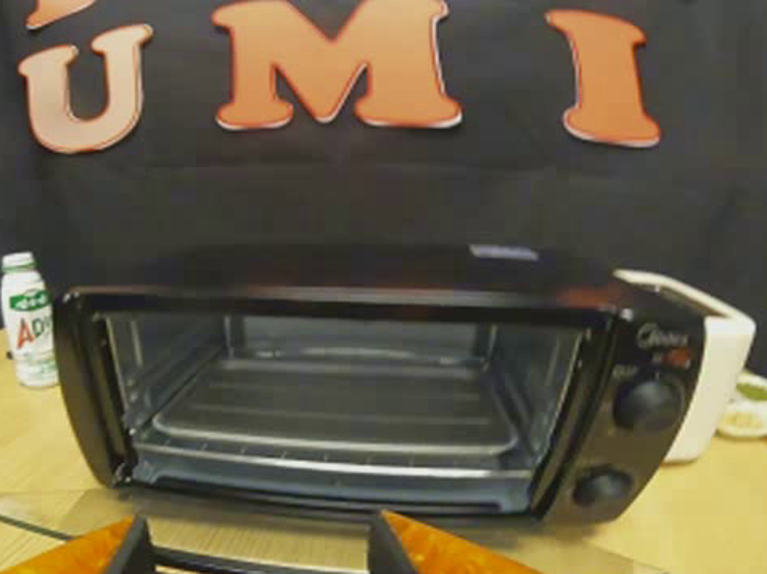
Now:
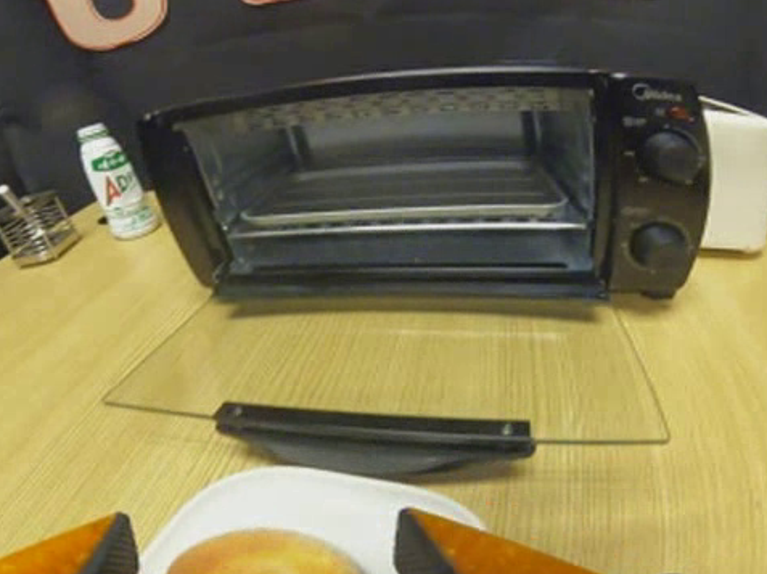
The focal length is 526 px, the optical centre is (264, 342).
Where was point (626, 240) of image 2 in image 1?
[571, 486]
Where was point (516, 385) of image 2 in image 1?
out of view
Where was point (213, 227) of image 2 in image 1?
[119, 430]
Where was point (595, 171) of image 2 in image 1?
[559, 417]
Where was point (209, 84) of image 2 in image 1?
[154, 222]
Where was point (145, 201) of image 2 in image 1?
[60, 344]
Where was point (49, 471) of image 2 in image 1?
out of view
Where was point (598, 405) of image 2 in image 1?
out of view
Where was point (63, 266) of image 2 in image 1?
out of view
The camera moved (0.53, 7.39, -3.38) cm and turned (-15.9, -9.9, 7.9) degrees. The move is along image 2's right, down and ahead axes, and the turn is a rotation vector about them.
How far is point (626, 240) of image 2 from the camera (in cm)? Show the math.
Same point in image 1: (571, 486)
Lens distortion: too large to triangulate
Depth ≈ 26.2 cm
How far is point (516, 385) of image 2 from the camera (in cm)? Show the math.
Same point in image 1: out of view, so can't triangulate
Depth ≈ 27.1 cm
